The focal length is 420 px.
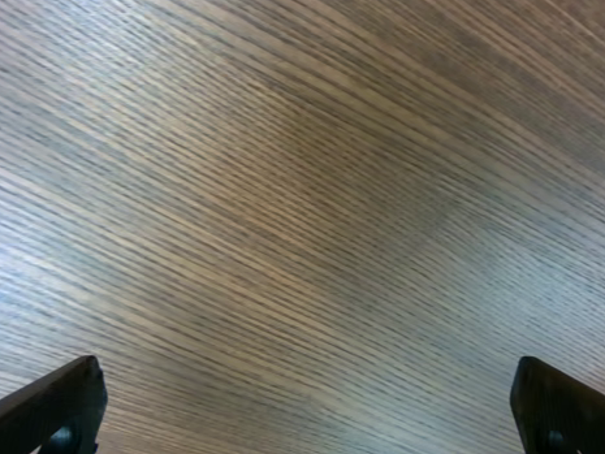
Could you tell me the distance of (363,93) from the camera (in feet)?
0.43

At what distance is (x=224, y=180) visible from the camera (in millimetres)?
135

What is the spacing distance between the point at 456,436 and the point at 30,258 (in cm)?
18.2

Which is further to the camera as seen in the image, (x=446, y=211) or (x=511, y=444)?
(x=511, y=444)

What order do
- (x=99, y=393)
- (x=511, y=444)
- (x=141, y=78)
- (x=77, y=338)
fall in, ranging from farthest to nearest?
(x=511, y=444)
(x=77, y=338)
(x=141, y=78)
(x=99, y=393)

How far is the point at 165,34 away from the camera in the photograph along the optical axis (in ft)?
0.39

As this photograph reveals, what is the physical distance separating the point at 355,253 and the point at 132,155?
0.261ft

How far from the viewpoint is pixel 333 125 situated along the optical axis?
0.13m

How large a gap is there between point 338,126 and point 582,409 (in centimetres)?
9.6

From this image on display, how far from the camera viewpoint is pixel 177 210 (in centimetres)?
13.6

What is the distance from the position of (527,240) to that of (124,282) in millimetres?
145

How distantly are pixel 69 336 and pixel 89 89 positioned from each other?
8.4cm

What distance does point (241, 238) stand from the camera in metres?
0.14

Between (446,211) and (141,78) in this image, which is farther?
(446,211)

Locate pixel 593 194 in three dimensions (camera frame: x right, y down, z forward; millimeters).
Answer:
(107, -12, 152)

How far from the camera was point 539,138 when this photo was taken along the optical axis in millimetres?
142

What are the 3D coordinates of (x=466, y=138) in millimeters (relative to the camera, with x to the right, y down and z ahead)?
(55, -30, 139)

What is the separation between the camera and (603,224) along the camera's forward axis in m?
0.16

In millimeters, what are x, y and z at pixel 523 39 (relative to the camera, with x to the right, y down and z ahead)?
(70, -59, 131)

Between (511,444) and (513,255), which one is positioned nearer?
(513,255)

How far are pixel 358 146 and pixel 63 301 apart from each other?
0.364 feet

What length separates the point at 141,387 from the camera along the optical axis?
0.16 m

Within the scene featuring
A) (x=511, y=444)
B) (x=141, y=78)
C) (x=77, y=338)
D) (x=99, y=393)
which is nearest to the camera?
(x=99, y=393)
